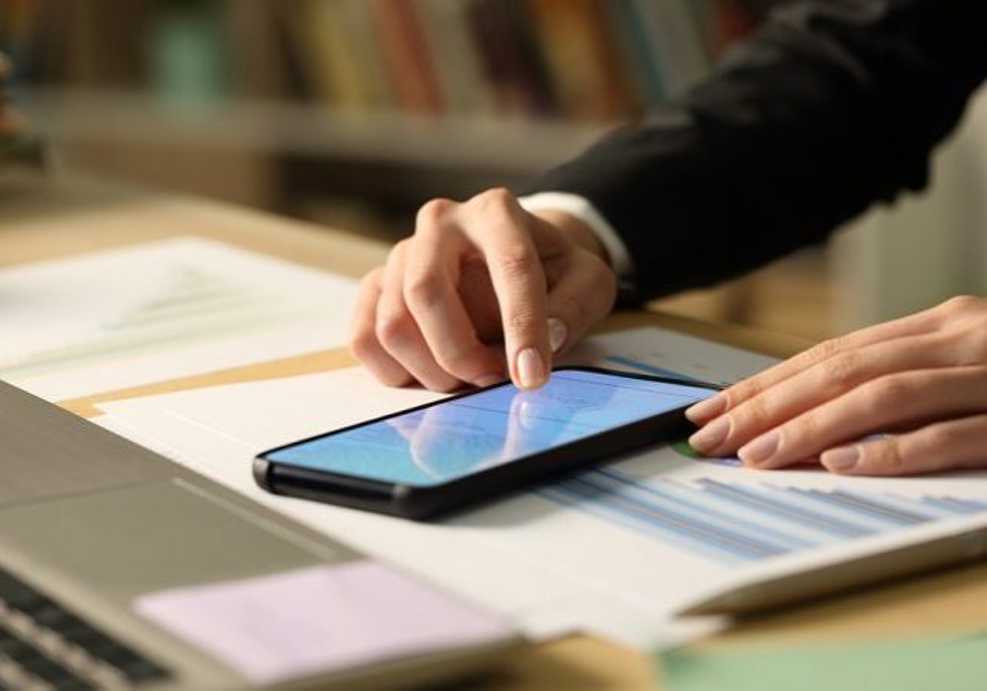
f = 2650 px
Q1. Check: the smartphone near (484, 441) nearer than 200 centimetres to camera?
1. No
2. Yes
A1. 2

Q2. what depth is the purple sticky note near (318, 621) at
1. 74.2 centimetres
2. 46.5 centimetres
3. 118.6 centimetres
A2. 1

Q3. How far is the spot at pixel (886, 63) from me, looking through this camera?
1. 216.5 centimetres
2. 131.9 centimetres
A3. 2

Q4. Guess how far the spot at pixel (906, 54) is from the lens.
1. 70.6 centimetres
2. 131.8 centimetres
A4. 2

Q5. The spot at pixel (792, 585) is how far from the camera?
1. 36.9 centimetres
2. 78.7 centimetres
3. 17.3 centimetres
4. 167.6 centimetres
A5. 2

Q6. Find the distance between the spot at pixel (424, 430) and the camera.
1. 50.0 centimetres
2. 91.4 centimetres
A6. 2

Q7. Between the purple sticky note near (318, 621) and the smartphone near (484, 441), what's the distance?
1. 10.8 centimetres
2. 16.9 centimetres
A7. 2

